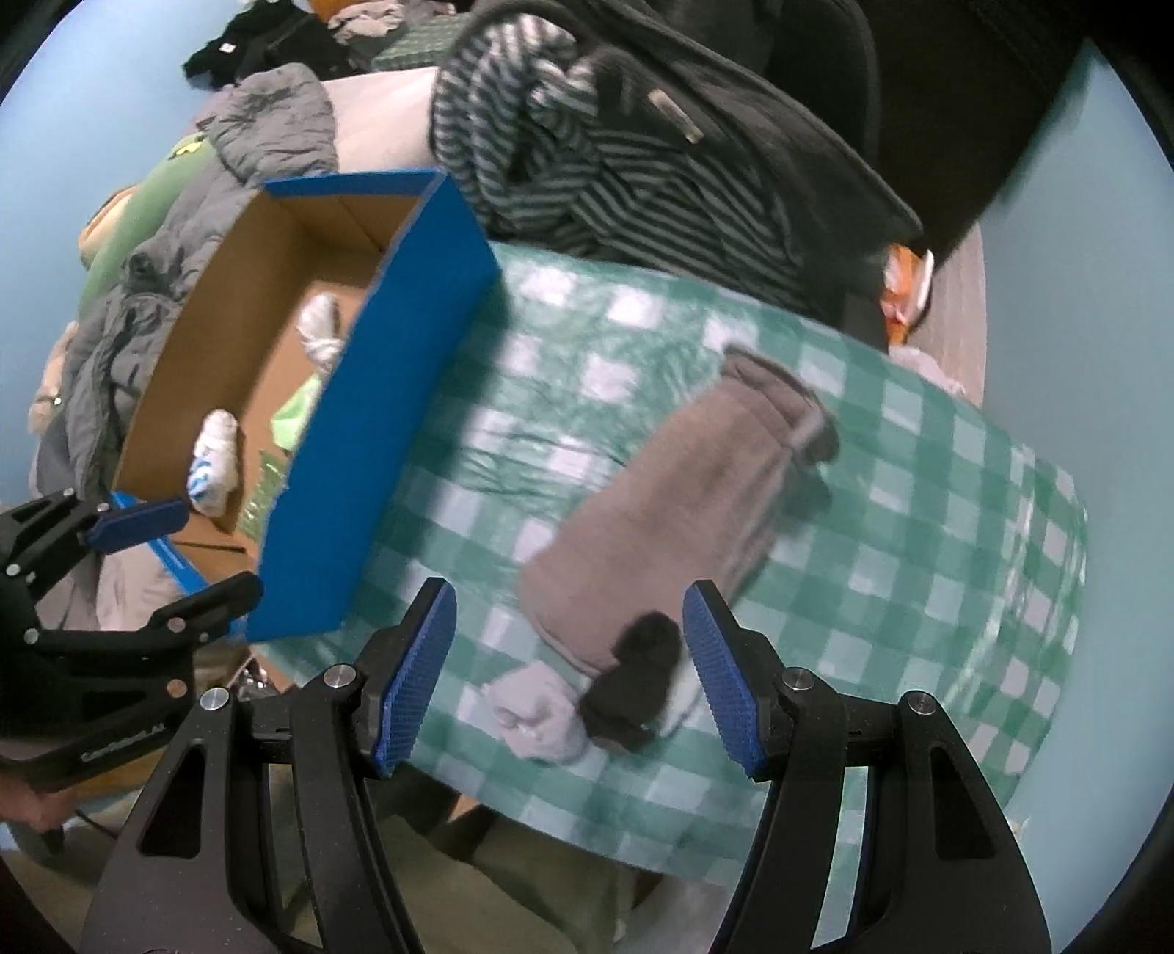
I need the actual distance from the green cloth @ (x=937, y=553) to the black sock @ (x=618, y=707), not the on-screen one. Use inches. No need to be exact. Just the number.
9
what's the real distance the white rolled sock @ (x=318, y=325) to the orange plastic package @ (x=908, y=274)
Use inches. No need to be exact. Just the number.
36
